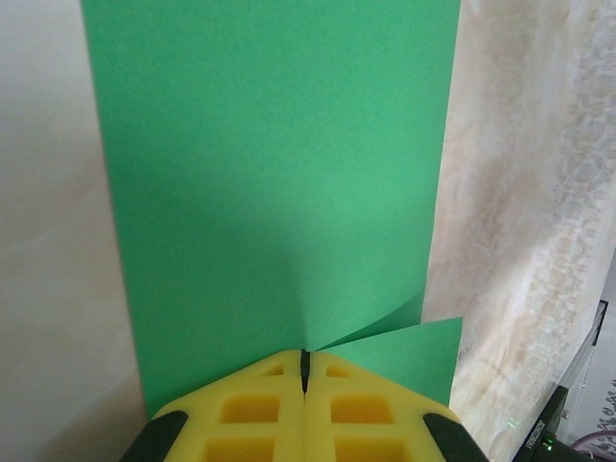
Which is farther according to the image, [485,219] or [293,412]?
[485,219]

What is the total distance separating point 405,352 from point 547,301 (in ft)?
0.696

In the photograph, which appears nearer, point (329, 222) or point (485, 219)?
point (329, 222)

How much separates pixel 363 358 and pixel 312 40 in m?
0.086

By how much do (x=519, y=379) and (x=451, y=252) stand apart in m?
0.205

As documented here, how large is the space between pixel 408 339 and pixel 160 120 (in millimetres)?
106

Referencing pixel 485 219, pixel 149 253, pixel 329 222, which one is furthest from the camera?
pixel 485 219

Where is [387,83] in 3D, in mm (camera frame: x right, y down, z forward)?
(21, -37, 92)

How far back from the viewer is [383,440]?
59 millimetres

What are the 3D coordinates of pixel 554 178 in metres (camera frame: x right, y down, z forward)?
(0.143, -0.032, 0.212)

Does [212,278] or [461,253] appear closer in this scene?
[212,278]

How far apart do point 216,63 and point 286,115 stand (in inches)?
0.68

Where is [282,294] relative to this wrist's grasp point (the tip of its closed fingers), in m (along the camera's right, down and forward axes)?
(-0.005, -0.021, -0.008)

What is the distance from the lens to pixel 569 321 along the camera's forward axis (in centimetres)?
37.6

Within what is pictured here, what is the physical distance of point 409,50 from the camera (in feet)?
0.309

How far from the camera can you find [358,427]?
0.060 meters

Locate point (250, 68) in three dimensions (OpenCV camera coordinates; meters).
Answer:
(-0.009, -0.029, 0.066)

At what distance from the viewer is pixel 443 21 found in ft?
0.332

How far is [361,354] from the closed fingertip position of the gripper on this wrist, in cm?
2.5

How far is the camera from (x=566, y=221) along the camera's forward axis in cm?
25.7

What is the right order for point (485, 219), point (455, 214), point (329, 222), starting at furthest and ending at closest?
point (485, 219)
point (455, 214)
point (329, 222)

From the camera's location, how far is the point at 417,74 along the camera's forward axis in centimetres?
9.9

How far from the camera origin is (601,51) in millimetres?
210

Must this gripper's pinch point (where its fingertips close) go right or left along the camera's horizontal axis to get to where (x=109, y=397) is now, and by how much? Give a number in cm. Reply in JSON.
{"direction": "left", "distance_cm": 3.4}

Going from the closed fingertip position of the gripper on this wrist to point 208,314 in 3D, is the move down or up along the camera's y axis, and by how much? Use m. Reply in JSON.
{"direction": "up", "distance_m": 0.019}

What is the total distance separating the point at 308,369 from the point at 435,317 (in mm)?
85

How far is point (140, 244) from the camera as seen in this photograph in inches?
2.40
